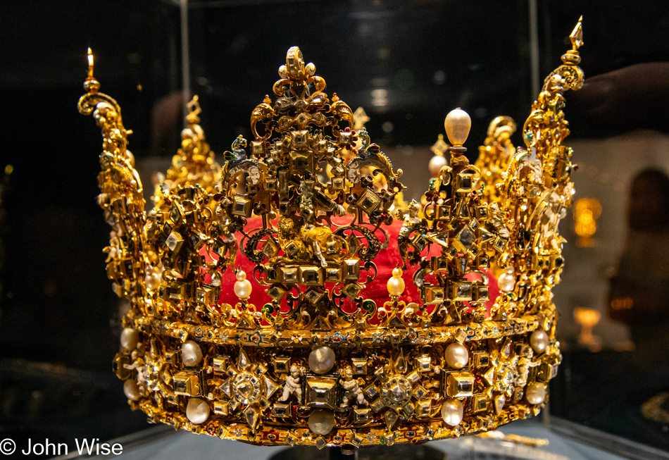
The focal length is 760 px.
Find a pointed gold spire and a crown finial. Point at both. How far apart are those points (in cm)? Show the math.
Pointed gold spire: at (91, 79), depth ≈ 42.4 cm
Crown finial: at (458, 129), depth ≈ 36.9 cm
Offset in the image plane ≈ 20.0 cm
Depth offset = 42.4 - 36.9 = 5.5 cm
Total distance = √(offset in the image plane² + depth offset²) = √(20.0² + 5.5²) = 20.7 cm
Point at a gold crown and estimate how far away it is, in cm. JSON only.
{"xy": [332, 277], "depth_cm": 36.0}
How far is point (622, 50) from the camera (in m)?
0.518
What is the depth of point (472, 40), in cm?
57.9
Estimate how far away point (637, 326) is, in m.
0.549
